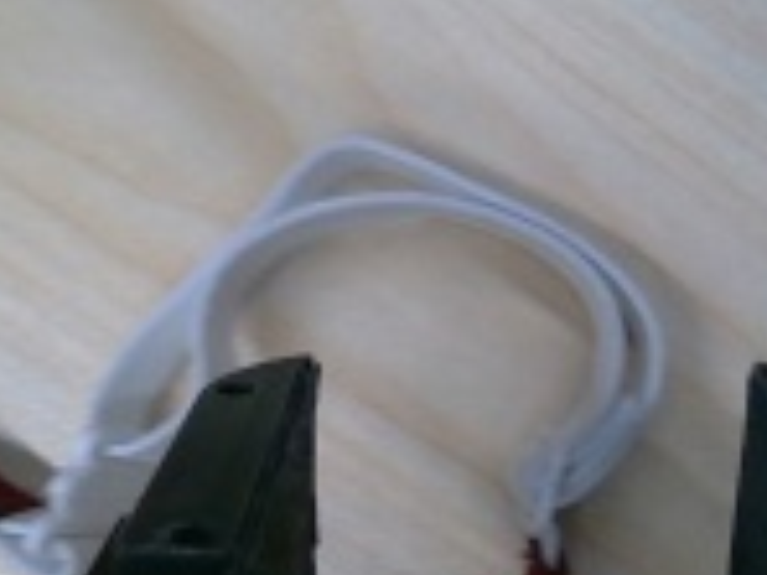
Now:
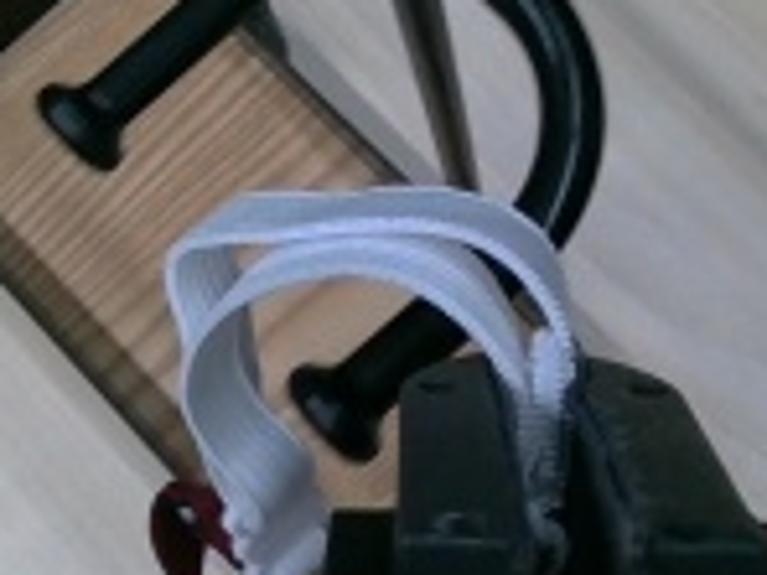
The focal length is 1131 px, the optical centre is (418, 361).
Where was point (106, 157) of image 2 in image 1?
moved
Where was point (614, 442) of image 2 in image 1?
on the gripper
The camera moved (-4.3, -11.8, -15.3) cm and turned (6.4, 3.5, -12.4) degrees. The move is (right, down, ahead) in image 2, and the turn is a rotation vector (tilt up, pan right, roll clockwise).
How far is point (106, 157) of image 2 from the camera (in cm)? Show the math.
Match in image 1: it moved, so can't triangulate
Depth by eye ≈ 13.7 cm
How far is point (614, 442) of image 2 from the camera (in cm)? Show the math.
Match in image 1: it moves with the camera, so can't triangulate
Depth by eye ≈ 8.9 cm
